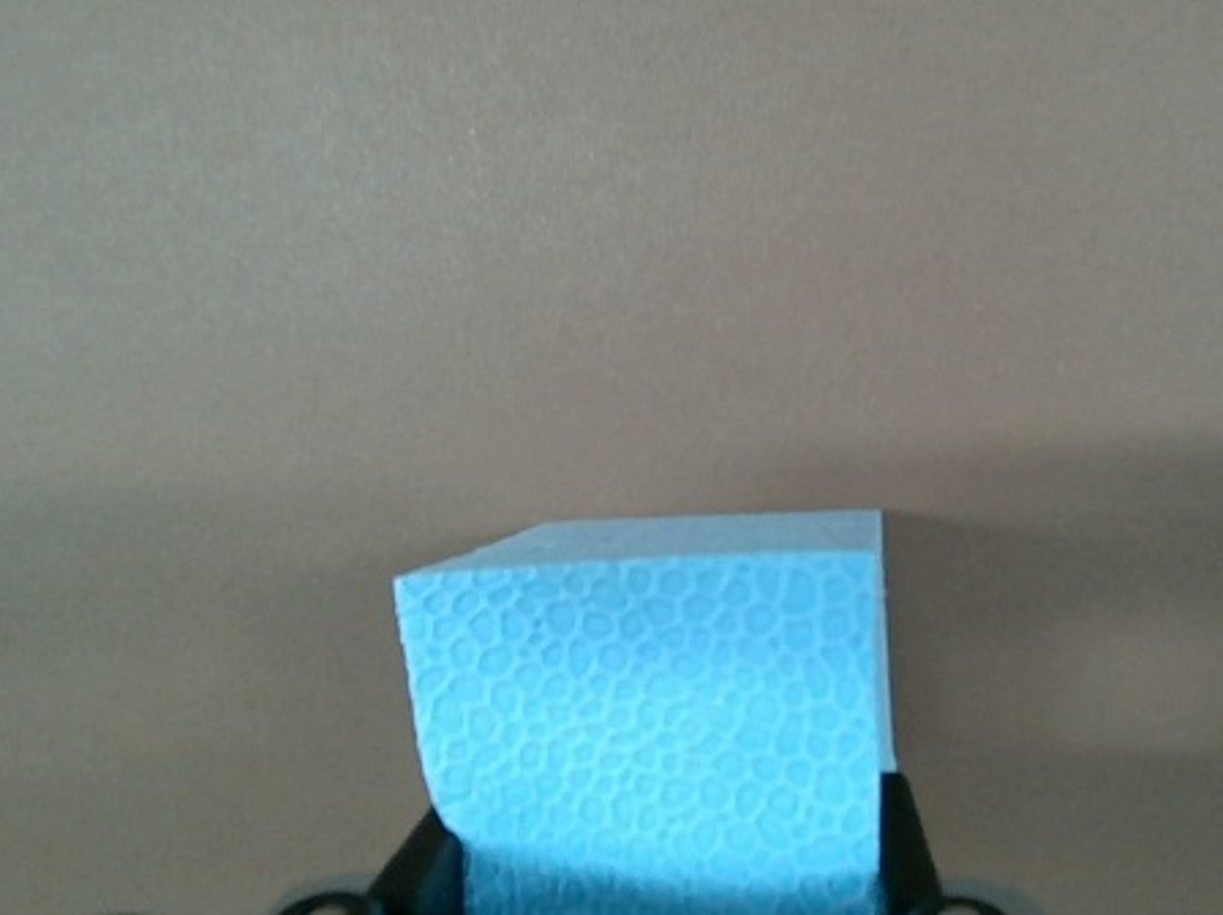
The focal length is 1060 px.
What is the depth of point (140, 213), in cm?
18.8
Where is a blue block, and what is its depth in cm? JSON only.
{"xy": [649, 698], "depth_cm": 12.6}
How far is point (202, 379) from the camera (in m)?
0.19
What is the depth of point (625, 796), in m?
0.13
